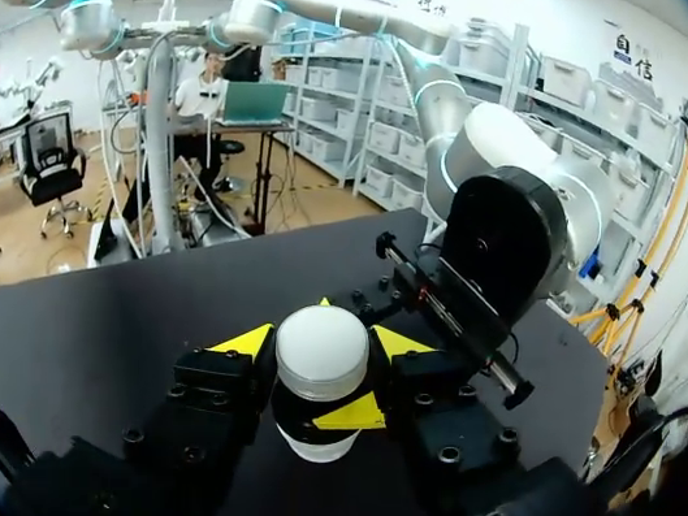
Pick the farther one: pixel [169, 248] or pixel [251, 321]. pixel [169, 248]
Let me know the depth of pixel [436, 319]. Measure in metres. ~0.166 m
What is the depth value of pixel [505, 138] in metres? ~0.238 m
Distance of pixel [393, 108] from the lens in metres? ~2.020 m
